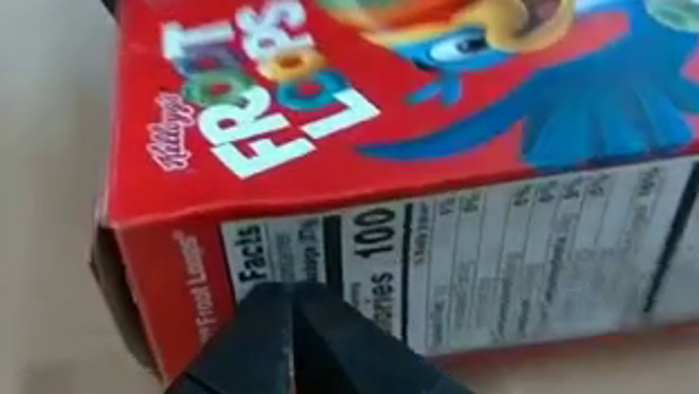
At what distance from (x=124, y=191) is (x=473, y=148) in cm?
4.8

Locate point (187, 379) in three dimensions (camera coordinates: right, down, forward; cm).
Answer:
(-1.6, 1.8, 7.2)

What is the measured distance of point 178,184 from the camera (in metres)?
0.097

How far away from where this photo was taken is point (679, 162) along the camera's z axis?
0.345ft

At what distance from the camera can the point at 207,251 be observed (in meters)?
0.098

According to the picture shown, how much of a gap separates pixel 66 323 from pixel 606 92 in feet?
0.353

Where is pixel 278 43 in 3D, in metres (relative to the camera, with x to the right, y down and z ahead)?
(-0.012, -0.026, 0.121)

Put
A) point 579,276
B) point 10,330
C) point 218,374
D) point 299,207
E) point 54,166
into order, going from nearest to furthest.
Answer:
point 218,374 → point 299,207 → point 579,276 → point 10,330 → point 54,166

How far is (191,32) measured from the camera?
0.406 feet

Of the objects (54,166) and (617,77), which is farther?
(54,166)

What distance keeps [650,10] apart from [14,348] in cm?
13.0

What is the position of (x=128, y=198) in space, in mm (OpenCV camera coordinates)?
(-30, 0, 95)

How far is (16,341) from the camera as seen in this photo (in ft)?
0.458

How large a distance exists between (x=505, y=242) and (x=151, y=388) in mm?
72

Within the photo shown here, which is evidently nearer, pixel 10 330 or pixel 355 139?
pixel 355 139

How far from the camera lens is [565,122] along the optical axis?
106 mm

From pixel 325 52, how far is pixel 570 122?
3.8cm

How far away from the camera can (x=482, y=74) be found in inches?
4.47

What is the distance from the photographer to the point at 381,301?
111mm

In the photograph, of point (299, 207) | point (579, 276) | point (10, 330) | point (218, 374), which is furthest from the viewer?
point (10, 330)

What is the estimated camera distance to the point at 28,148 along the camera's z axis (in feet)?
0.564

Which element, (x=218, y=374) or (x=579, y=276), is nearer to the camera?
(x=218, y=374)

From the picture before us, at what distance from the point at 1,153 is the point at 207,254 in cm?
10.1
